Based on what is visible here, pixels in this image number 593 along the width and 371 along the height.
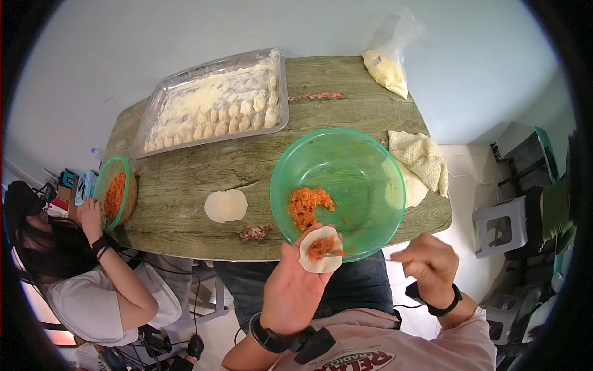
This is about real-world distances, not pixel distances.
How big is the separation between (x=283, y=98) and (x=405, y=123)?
0.325 m

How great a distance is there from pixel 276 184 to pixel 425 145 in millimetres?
343

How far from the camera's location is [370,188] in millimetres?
374

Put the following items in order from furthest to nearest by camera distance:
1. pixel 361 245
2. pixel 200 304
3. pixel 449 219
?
pixel 200 304 > pixel 449 219 > pixel 361 245

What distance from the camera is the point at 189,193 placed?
16.11 inches

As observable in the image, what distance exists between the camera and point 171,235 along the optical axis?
14.70 inches

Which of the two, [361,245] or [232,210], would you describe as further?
[232,210]

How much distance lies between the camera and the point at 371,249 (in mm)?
267

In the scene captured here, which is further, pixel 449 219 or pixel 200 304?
pixel 200 304

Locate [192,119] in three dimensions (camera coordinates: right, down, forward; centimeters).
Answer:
(-29.6, -17.4, 48.7)

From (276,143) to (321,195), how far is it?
16.0cm

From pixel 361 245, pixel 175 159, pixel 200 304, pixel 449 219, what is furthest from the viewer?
pixel 200 304

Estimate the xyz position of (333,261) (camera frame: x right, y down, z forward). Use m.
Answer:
(0.056, 0.114, 0.238)

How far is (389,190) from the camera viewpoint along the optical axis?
1.067ft

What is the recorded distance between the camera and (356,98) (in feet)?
1.522

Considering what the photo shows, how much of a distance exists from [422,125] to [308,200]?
0.387 m

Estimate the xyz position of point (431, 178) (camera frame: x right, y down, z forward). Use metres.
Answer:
(0.312, 0.001, 0.345)

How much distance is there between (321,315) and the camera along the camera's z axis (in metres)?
0.330

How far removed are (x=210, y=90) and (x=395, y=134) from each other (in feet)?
1.822

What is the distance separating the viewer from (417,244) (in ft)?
0.559

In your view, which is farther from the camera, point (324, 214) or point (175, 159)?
point (175, 159)

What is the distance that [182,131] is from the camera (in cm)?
47.2

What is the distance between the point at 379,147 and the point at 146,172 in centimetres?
61.3
